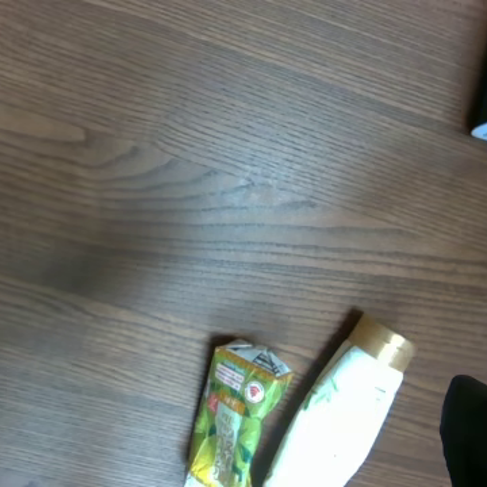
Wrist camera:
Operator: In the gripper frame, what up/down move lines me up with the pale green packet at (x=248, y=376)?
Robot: 15.1cm down.
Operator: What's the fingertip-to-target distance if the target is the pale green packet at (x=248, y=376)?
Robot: Approx. 23.0cm.
